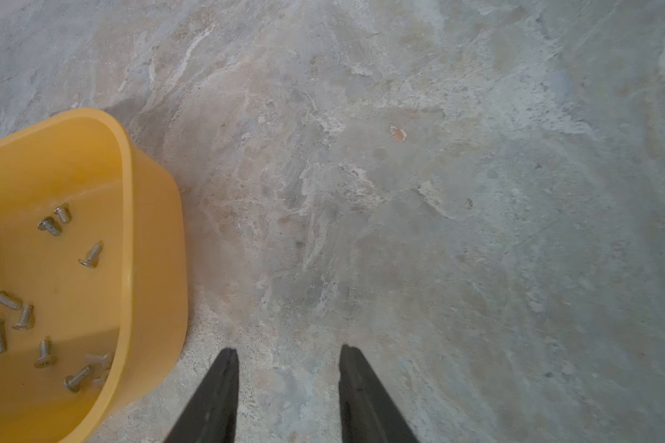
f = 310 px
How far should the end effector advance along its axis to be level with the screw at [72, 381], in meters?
0.062 m
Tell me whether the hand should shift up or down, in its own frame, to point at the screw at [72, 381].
Down
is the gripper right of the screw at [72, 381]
Yes
